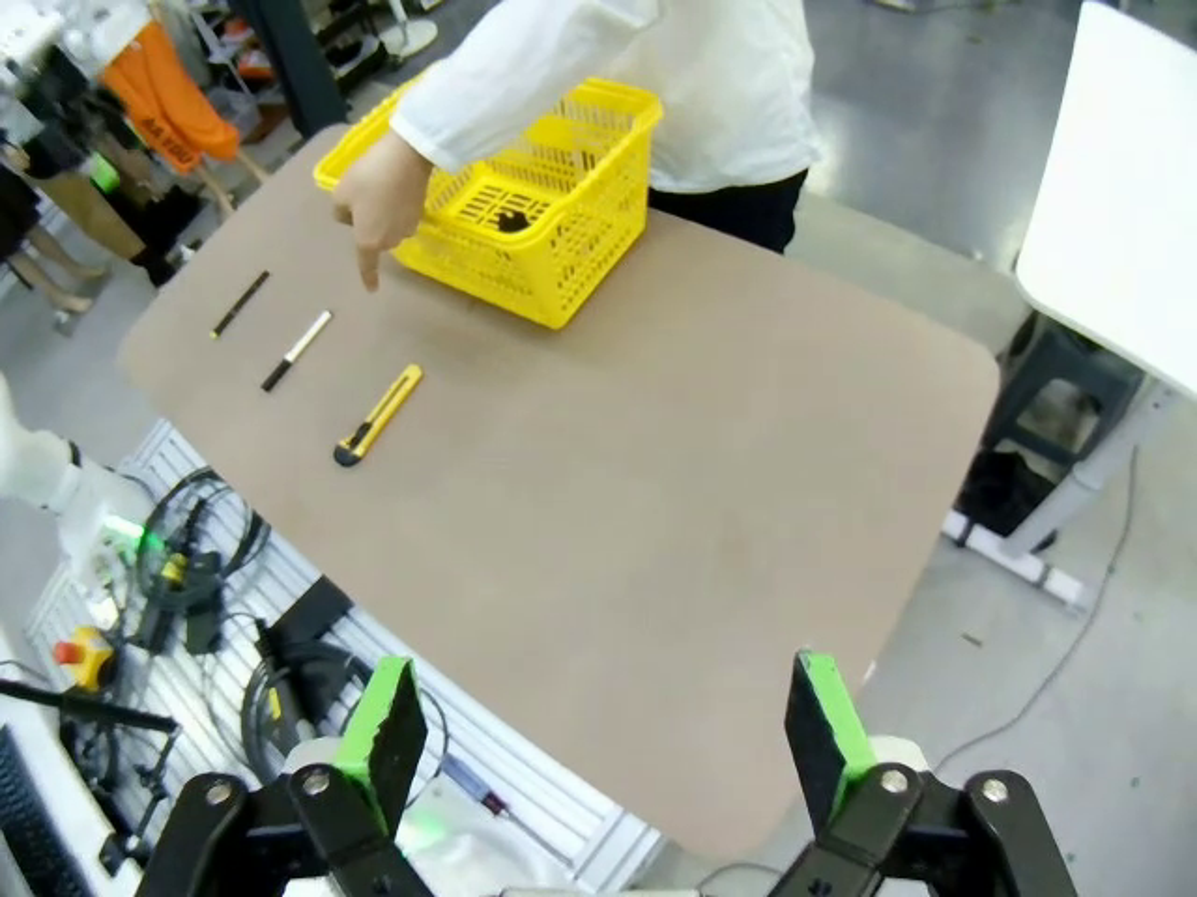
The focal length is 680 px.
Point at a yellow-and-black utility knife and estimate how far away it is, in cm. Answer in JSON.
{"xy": [376, 417], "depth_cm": 74.8}
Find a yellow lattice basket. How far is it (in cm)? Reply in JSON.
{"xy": [563, 232], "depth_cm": 63.2}
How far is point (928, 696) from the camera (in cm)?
134.2
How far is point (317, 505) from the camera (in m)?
0.723
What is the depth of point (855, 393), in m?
0.667
